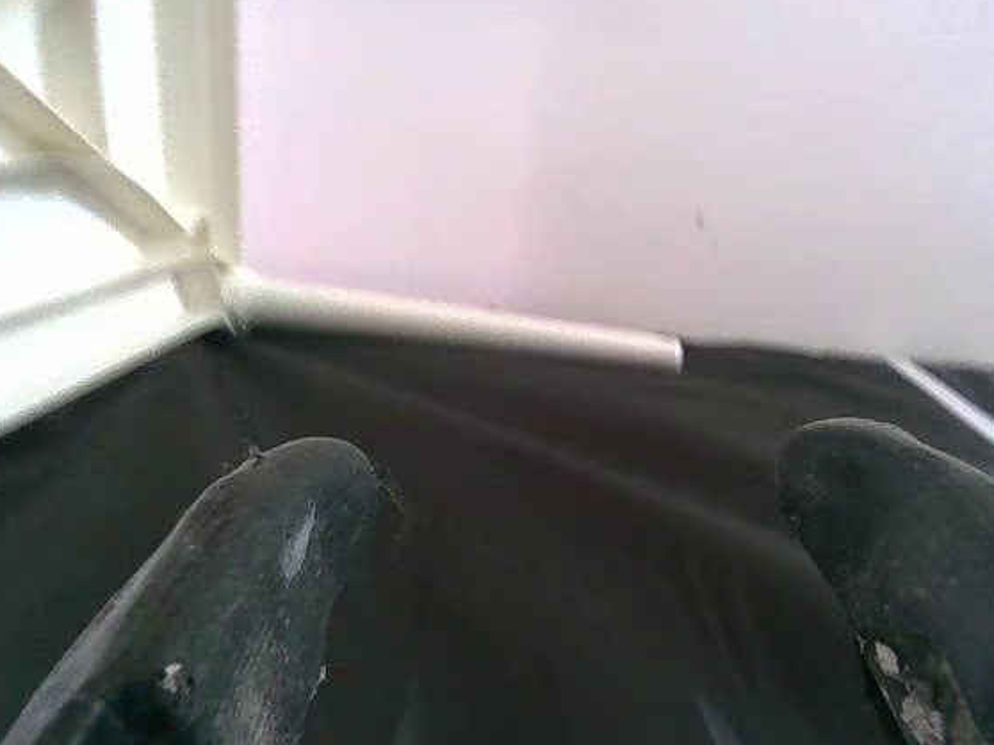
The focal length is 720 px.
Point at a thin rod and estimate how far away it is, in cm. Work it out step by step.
Pixel: (464, 318)
Endpoints: (225, 293), (681, 366)
Apparent size = sqrt((681 - 225)^2 + (366 - 293)^2) = 462 px
Physical size ≈ 35.7 cm
Distance = focal length * physical size / apparent size = 720 * 35.7 / 462 = 55.6 cm
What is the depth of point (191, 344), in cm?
49.1
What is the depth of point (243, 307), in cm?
54.1
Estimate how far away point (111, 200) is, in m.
0.409
